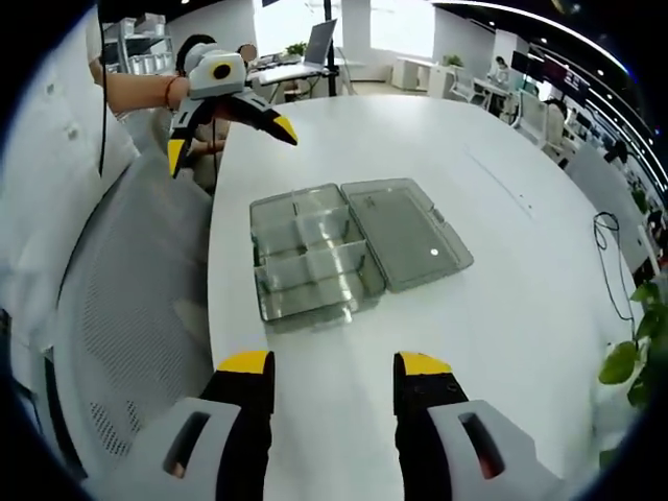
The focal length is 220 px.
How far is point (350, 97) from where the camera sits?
67.0 cm

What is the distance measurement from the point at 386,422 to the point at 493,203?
386mm

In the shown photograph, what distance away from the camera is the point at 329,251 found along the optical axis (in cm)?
20.6

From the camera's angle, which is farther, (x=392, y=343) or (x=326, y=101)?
(x=326, y=101)

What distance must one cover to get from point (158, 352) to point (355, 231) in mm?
256

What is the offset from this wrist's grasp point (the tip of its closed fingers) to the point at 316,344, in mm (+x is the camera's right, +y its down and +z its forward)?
(-22, 26, 78)

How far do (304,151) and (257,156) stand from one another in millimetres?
103

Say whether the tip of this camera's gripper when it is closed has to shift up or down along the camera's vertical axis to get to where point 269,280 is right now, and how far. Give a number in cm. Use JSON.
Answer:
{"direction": "up", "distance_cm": 3.6}

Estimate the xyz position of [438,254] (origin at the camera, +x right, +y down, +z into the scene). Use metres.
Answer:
(0.120, -0.001, 0.234)

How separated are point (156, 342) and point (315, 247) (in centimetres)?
22.0

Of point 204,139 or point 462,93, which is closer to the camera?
point 204,139

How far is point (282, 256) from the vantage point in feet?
0.865

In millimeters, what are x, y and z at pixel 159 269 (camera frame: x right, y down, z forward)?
(-219, 18, 211)

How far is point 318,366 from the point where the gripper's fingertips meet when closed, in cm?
8.2

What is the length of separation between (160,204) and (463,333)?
1.379ft

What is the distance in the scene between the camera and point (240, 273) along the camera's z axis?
252mm

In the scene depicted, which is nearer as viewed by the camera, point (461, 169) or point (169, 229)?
point (169, 229)

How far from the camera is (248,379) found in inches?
2.89

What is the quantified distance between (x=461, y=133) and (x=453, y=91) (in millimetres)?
3158

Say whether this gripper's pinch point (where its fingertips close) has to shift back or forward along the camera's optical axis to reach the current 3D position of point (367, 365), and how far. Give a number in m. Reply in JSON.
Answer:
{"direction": "forward", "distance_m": 0.065}

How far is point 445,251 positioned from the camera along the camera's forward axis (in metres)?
0.236

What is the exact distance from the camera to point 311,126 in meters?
0.496

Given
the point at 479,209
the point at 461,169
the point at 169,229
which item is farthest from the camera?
the point at 461,169

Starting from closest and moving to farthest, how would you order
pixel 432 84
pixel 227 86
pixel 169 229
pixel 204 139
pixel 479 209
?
pixel 227 86
pixel 169 229
pixel 479 209
pixel 204 139
pixel 432 84

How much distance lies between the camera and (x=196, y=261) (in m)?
0.276

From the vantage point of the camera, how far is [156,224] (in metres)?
0.223

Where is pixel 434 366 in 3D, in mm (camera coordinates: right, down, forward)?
(44, 49, 81)
